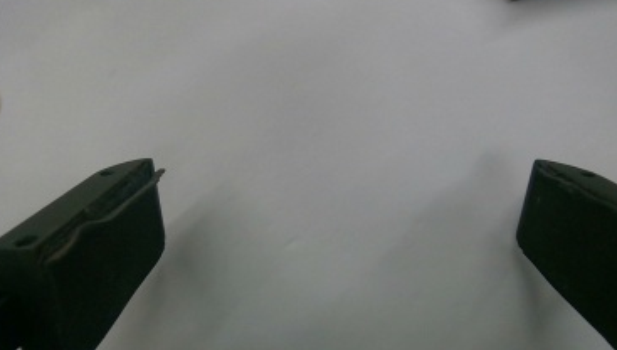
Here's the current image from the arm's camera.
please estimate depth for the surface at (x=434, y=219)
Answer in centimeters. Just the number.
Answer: 10.1
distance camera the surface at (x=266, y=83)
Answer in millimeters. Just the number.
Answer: 119
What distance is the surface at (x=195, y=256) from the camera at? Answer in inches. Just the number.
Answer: 4.0
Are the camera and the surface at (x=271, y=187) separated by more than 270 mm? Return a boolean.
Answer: False
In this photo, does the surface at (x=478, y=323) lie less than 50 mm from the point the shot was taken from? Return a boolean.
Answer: False
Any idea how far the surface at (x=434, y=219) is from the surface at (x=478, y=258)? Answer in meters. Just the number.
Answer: 0.015
